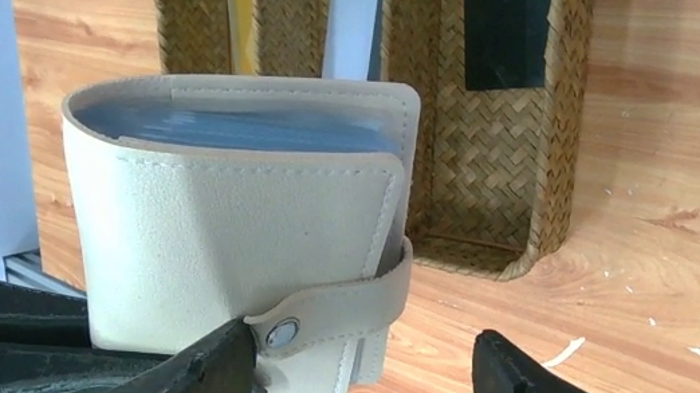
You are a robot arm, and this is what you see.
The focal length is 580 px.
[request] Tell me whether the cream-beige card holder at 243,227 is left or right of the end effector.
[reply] left
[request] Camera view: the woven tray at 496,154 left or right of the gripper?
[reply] right
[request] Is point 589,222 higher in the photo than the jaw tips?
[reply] yes
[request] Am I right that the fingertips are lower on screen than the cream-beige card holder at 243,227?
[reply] yes
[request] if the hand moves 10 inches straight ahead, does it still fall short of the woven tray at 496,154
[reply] no
